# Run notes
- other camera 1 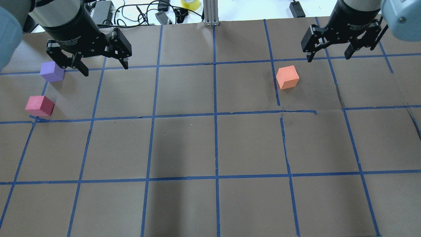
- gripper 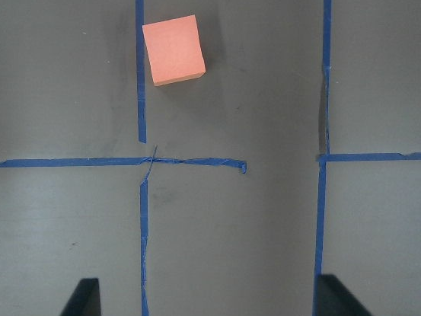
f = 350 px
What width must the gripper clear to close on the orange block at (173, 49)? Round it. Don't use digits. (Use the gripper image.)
two inches

